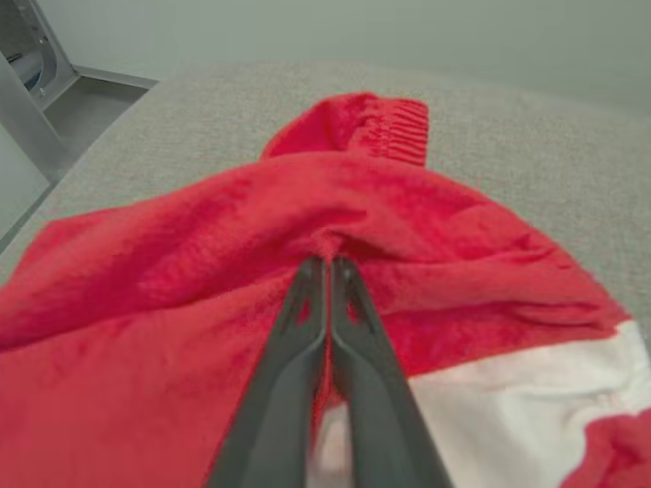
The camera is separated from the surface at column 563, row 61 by 18.3 inches.
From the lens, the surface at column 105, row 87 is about 29.5 inches away.
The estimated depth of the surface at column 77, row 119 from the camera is 27.6 inches.
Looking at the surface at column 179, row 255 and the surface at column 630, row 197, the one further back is the surface at column 630, row 197.
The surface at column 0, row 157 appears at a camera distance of 18.6 inches.
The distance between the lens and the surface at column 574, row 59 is 18.1 inches.
